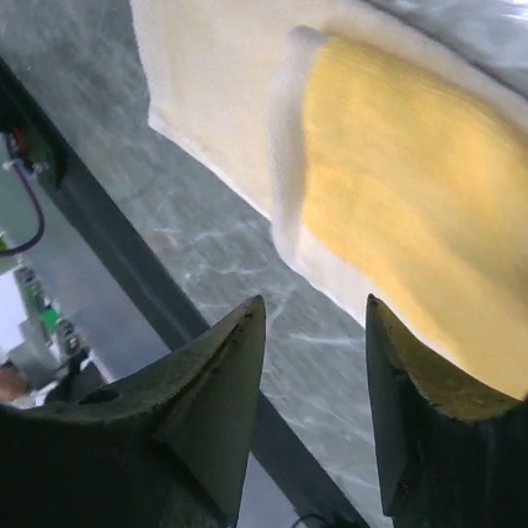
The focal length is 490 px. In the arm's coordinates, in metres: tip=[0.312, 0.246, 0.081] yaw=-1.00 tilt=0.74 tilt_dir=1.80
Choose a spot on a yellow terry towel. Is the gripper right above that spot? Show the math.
Yellow terry towel: at (417, 201)
Going straight down, the gripper lands at: (402, 240)
Gap right in the image ≈ 0.006 m
Gap up in the image ≈ 0.020 m
Image right, in the arm's axes = (cos(yaw), sin(yaw)) = (cos(-1.00), sin(-1.00)) = (0.540, -0.841)
Image up, in the arm's axes = (-sin(yaw), cos(yaw)) = (0.841, 0.540)
Move = gap right × image right + gap up × image up = 0.006 × (0.540, -0.841) + 0.020 × (0.841, 0.540) = (0.020, 0.006) m
Target = tip + move = (0.312, 0.246) + (0.020, 0.006) = (0.332, 0.252) m
Distance to move = √(0.020² + 0.006²) = 0.021 m
Lined up (within 0.02 m)? 0.021 ≥ 0.02, so no
